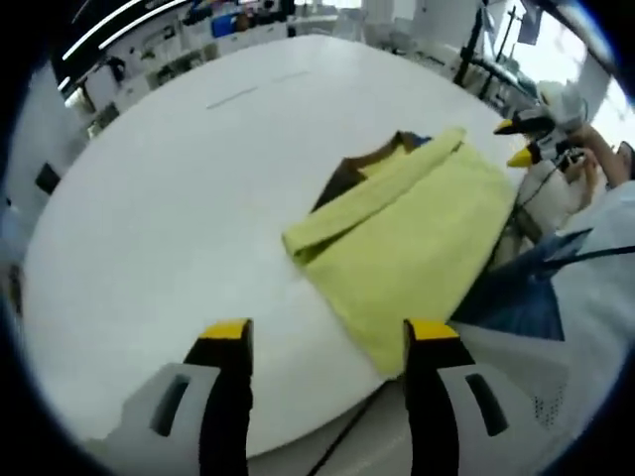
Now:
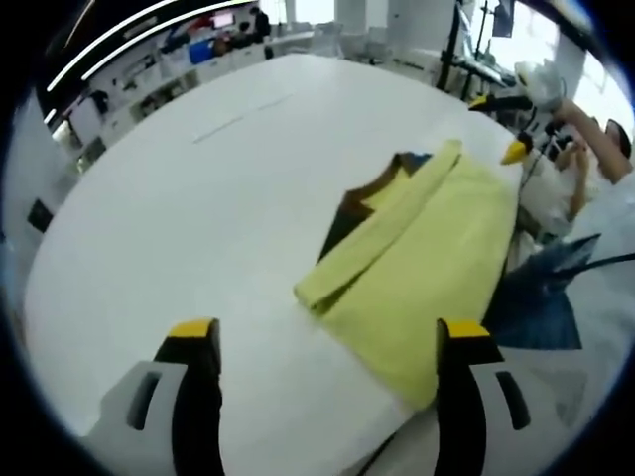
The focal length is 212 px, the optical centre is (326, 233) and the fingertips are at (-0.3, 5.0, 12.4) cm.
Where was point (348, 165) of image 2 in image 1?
[351, 137]
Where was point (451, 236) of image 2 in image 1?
[441, 213]
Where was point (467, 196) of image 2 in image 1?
[463, 180]
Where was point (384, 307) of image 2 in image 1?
[364, 266]
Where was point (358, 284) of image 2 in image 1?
[343, 240]
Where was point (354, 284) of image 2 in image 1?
[339, 240]
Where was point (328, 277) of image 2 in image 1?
[313, 230]
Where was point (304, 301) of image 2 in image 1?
[288, 248]
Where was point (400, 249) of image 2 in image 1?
[387, 216]
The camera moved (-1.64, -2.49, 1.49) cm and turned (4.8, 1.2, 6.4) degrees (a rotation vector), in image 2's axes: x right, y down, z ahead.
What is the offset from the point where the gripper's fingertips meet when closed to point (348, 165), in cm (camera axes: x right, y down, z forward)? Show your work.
Match in image 1: (351, 137)
Lens distortion: small
Corrected for the turn = (351, 137) rotated by (-4.8, -1.2, -6.4) degrees = (336, 156)
Shift in x = 336 - 348 = -12 px
Pixels from centre = 336 - 326 = 10 px
Depth = (focal length * move right - pixels from centre * move ahead) / shift = (212 * (-1.64) - 10 * 1.49) / (-12) = (-347.68 - 14.9) / (-12) = -362.58 / (-12) = 30.2 cm
Right of the camera ~ 3.4 cm
Down from the camera ~ -10.2 cm
Offset = (right, down, depth) - fingertips = (3.4, -10.2, 30.2) - (-0.3, 5.0, 12.4) = (3.7, -15.2, 17.8) cm
Between the fingers? no
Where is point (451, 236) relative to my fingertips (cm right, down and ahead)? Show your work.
Match in image 1: (441, 213)
Lens distortion: too large to triangulate
Depth by eye ~ 22.1 cm
Right of the camera ~ 15.1 cm
Down from the camera ~ 0.4 cm
Offset = (right, down, depth) - fingertips = (15.1, 0.4, 22.1) - (-0.3, 5.0, 12.4) = (15.4, -4.6, 9.7) cm
Between the fingers? no
